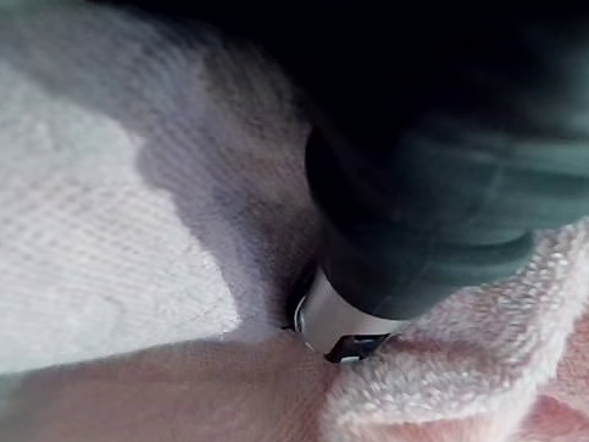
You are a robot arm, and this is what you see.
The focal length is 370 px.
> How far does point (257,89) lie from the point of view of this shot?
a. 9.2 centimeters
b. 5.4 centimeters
a
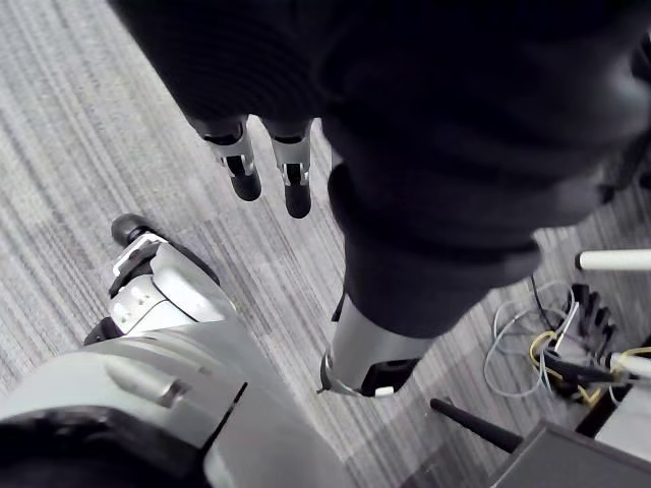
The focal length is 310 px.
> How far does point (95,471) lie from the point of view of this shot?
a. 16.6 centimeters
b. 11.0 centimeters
b
